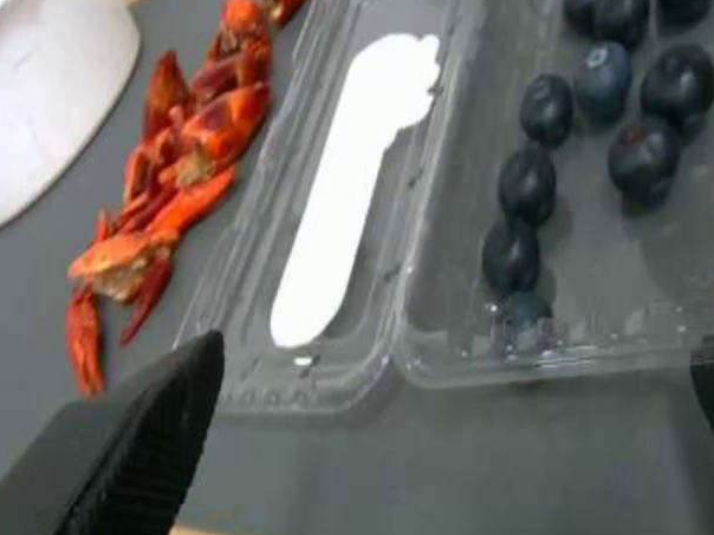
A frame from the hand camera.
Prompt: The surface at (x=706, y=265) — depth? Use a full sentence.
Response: The depth of the surface at (x=706, y=265) is 14.6 cm.

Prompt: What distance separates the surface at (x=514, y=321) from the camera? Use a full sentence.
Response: The camera sees the surface at (x=514, y=321) at a depth of 16.8 cm.

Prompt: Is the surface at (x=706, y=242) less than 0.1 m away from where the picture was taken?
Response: no

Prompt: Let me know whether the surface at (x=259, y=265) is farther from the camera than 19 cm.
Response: yes

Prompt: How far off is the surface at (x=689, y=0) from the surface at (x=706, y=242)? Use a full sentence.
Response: The surface at (x=706, y=242) and the surface at (x=689, y=0) sit about 7.5 cm from each other.

